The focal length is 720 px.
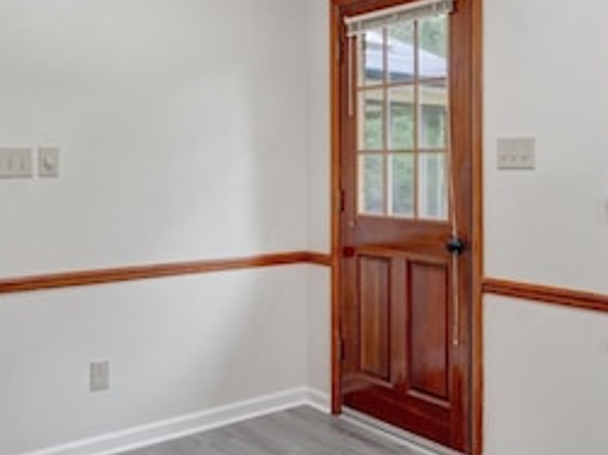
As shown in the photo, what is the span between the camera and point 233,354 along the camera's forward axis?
3673mm

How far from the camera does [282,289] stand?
12.7 feet

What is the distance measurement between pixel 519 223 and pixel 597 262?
349 mm

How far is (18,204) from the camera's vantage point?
2.96 meters

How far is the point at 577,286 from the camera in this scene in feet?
8.59

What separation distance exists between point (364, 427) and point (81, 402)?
1.33 m

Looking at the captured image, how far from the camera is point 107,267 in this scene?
10.5 feet

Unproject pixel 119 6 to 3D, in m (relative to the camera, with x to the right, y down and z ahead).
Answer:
(-0.82, -0.99, 3.16)

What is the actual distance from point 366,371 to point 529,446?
0.95m

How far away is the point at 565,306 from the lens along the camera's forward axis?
2666 mm

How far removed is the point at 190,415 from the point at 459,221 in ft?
5.20

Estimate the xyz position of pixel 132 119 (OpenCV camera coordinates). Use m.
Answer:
(-0.77, -0.49, 3.24)

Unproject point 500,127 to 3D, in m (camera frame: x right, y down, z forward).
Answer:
(0.79, -0.41, 2.84)

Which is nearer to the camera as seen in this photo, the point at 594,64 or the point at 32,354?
the point at 594,64

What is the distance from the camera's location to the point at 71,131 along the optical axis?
10.1 ft

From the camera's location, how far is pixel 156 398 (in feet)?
11.2

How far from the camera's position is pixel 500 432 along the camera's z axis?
9.62 ft

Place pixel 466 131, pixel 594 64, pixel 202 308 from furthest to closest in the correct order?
pixel 202 308, pixel 466 131, pixel 594 64

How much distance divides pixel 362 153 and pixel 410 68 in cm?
51

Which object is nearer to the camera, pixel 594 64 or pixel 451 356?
pixel 594 64

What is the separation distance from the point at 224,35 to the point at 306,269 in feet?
4.34

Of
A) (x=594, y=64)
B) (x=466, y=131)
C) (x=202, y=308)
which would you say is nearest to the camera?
(x=594, y=64)
